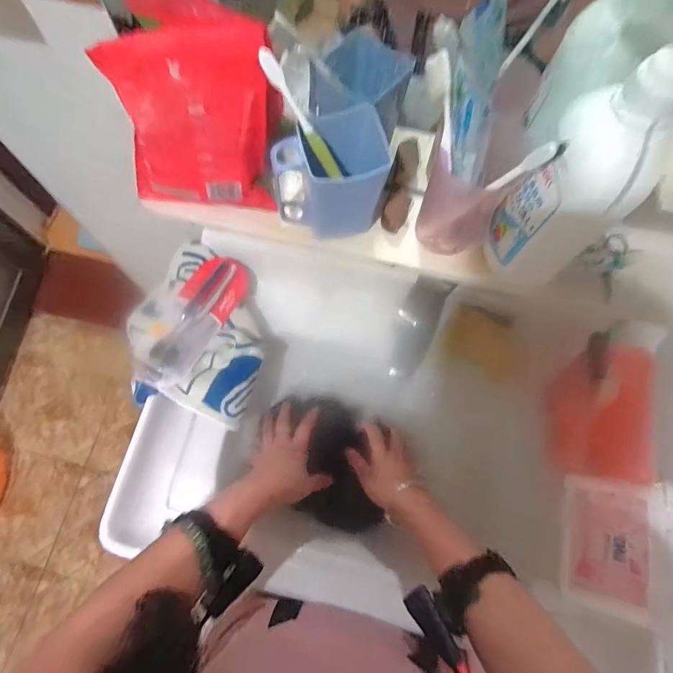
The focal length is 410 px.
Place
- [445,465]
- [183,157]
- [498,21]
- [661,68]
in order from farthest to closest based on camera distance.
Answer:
[445,465]
[183,157]
[498,21]
[661,68]

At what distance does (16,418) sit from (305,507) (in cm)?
126.0

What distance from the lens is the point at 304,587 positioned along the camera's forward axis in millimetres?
517

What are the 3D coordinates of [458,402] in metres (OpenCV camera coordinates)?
(0.204, 0.112, 0.703)

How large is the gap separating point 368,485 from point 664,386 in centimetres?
45.5

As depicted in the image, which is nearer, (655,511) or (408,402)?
(655,511)

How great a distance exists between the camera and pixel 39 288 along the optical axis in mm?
1471

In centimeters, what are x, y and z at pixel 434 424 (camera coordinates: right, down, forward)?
(16.7, 15.1, 71.8)

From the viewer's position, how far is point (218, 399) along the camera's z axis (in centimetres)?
57.6

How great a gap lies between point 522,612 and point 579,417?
0.997 ft

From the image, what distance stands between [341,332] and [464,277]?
0.319 meters

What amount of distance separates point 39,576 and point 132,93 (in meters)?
1.465

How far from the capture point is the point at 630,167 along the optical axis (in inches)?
10.85

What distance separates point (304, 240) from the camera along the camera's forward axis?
657 millimetres

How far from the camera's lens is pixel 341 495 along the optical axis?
63.9 cm

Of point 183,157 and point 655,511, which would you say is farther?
point 655,511

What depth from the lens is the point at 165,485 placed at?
1.899 feet

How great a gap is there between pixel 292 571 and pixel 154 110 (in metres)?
0.541

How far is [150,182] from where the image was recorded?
1.372 feet

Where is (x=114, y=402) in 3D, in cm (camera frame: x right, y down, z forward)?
(-77.3, 22.9, 138.3)

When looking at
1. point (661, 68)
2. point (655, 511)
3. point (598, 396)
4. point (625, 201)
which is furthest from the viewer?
point (598, 396)

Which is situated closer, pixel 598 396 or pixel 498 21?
pixel 498 21

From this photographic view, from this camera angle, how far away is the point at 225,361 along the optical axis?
22.82 inches
